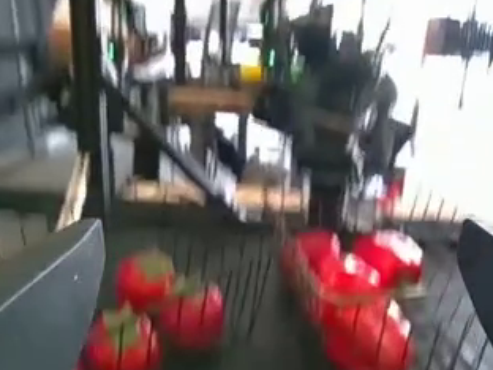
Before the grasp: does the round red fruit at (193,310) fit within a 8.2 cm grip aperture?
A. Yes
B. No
A
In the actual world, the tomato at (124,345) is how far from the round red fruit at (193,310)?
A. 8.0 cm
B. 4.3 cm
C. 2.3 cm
A
